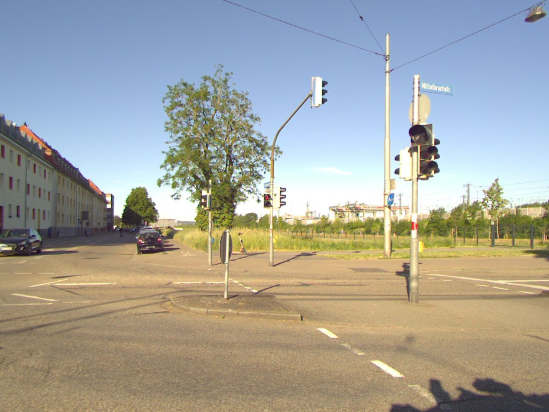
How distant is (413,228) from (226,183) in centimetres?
3032

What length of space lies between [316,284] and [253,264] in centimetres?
695

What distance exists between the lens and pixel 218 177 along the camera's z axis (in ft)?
122

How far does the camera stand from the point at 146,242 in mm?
26700

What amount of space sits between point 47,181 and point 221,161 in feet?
125

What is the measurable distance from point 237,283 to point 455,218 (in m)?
72.4

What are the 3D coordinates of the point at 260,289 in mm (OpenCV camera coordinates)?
(-269, 1533, 8127)

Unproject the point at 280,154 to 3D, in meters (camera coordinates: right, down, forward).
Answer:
(0.56, -4.80, 41.50)

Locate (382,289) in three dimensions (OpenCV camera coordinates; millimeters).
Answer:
(2392, 1776, 9640)

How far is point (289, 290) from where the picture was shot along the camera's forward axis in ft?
29.7

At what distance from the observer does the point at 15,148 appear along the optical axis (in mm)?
46184

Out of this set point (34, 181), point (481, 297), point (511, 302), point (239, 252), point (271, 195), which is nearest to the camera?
point (511, 302)

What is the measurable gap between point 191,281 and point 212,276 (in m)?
1.56

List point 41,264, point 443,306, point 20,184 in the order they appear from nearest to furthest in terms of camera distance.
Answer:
1. point 443,306
2. point 41,264
3. point 20,184

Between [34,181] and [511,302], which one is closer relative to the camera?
[511,302]

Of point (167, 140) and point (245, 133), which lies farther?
point (167, 140)

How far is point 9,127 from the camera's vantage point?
4729cm

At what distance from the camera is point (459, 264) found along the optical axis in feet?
60.3

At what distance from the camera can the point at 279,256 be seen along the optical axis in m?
20.7

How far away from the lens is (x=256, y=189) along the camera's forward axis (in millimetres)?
42622

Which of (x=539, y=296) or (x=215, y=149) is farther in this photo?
(x=215, y=149)

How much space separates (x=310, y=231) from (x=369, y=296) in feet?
212

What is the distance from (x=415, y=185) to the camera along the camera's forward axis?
846 centimetres
